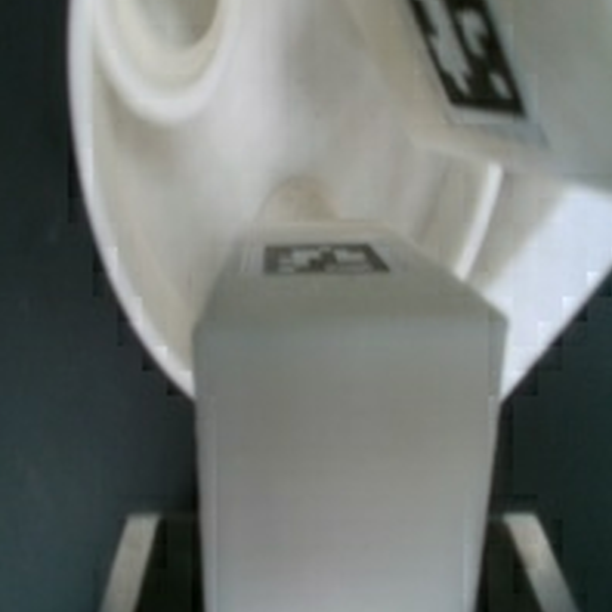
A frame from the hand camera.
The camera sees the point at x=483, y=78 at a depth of 84 mm.
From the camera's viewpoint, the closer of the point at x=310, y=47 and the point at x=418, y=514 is the point at x=418, y=514.
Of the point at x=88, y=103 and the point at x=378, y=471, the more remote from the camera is the point at x=88, y=103.
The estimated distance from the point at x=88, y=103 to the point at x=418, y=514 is 86 mm.
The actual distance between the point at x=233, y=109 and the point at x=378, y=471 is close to 80 mm.
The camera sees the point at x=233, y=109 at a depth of 132 mm.
